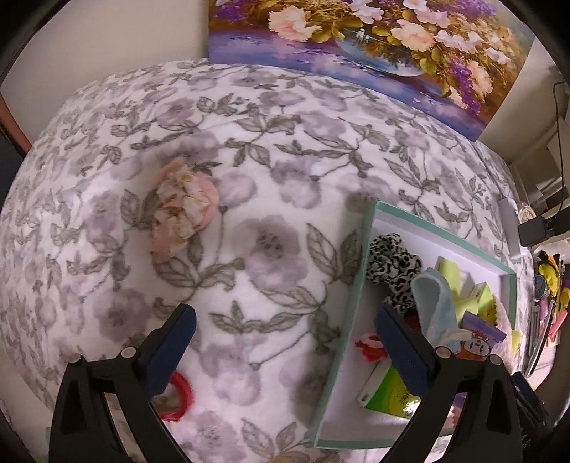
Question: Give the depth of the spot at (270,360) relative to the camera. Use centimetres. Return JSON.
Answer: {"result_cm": 17.1}

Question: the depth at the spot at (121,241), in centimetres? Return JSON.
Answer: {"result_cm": 18.8}

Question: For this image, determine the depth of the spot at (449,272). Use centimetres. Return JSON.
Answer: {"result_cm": 20.3}

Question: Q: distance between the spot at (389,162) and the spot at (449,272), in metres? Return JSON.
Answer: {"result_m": 0.159}

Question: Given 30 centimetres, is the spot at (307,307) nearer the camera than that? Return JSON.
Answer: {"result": true}

